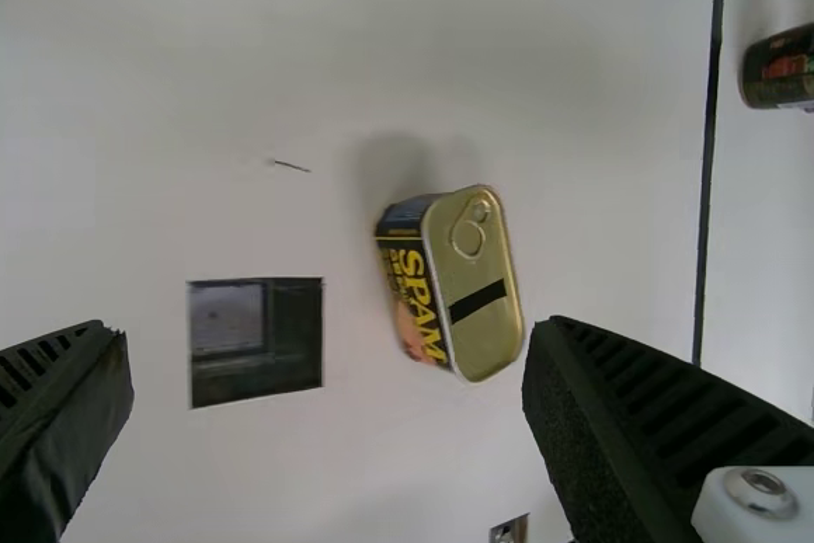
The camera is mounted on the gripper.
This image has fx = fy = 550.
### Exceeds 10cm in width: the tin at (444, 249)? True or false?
false

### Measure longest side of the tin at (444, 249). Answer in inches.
3.8in

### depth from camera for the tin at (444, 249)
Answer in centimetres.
26.6cm

